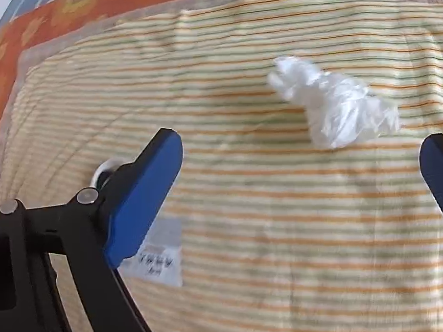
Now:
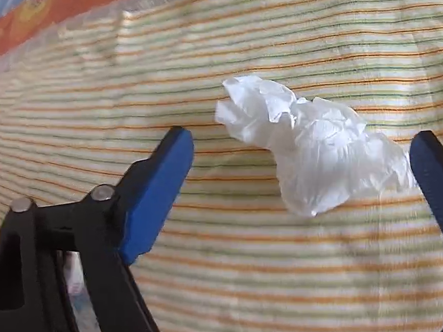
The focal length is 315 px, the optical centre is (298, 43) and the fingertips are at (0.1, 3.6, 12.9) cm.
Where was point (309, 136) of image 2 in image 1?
[332, 94]
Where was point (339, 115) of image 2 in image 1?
[351, 82]
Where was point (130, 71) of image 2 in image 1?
[187, 55]
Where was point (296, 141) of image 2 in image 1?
[323, 96]
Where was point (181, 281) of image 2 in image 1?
[227, 210]
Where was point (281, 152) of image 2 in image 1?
[311, 107]
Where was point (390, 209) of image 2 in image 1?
[384, 151]
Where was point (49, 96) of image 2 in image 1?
[106, 74]
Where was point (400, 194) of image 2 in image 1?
[391, 140]
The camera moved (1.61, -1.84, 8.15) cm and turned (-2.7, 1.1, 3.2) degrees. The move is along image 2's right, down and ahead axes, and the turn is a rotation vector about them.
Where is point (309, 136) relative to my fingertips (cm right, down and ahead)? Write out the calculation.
In image 1: (332, 94)
Lens distortion: small
With the camera's turn undone = (332, 94) rotated by (2.7, -1.1, -3.2) degrees = (328, 77)
Parallax in y = 77 - 136 = -59 px
Pixels from centre = 77 - 43 = 34 px
Depth = (focal length × move down - pixels from centre × move ahead) / parallax = (315 × (-1.84) - 34 × 8.15) / (-59) = (-579.6 - 277.1) / (-59) = -856.7 / (-59) = 14.5 cm
Right of the camera = (x - centre x) × depth / focal length = (309 - 298) × 14.5 / 315 = 0.5 cm
Down from the camera = (y - centre y) × depth / focal length = (136 - 43) × 14.5 / 315 = 4.3 cm
From the fingertips = (right, down, depth) - fingertips = (0.5, 4.3, 14.5) - (0.1, 3.6, 12.9) = (0.4, 0.7, 1.6) cm
Would closing now pinch that exact spot? maybe
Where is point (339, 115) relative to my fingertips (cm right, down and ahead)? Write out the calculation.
In image 1: (351, 82)
Lens distortion: small
With the camera's turn undone = (351, 82) rotated by (2.7, -1.1, -3.2) degrees = (346, 64)
Parallax in y = 64 - 115 = -51 px
Pixels from centre = 64 - 43 = 21 px
Depth = (focal length × move down - pixels from centre × move ahead) / parallax = (315 × (-1.84) - 21 × 8.15) / (-51) = (-579.6 - 171.15) / (-51) = -750.75 / (-51) = 14.7 cm
Right of the camera = (x - centre x) × depth / focal length = (339 - 298) × 14.7 / 315 = 1.9 cm
Down from the camera = (y - centre y) × depth / focal length = (115 - 43) × 14.7 / 315 = 3.4 cm
From the fingertips = (right, down, depth) - fingertips = (1.9, 3.4, 14.7) - (0.1, 3.6, 12.9) = (1.8, -0.2, 1.8) cm
Would closing now pinch that exact spot? no
